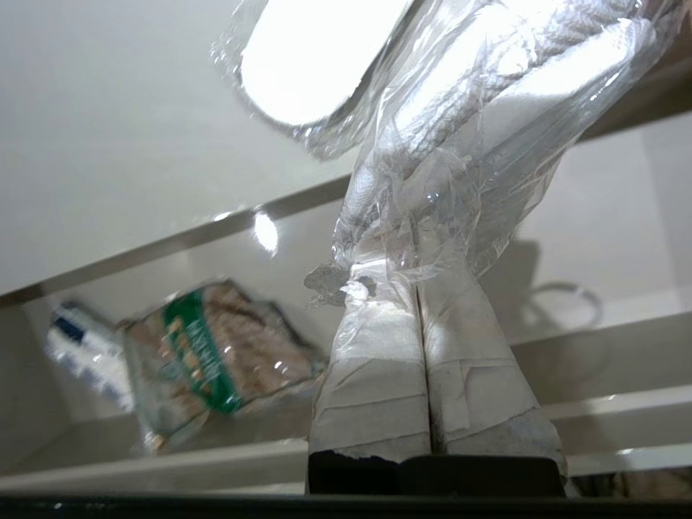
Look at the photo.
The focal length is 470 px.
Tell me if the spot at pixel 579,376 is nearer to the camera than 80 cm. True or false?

True

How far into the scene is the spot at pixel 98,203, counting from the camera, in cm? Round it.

43 cm

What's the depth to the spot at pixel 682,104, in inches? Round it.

17 in

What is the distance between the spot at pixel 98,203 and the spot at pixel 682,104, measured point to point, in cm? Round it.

56 cm

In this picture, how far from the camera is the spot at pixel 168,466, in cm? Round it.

57 cm

